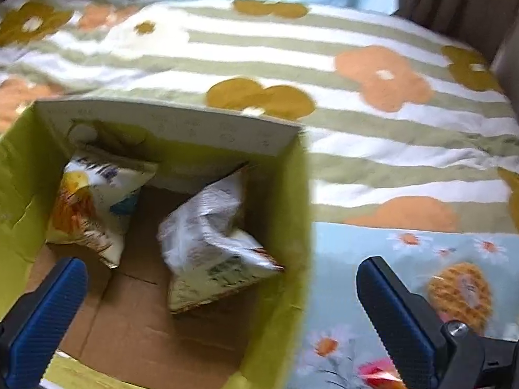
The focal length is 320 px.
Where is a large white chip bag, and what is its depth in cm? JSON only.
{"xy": [214, 259], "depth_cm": 23.8}
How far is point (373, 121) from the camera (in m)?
0.667
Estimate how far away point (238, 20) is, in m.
0.928
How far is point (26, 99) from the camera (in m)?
0.743
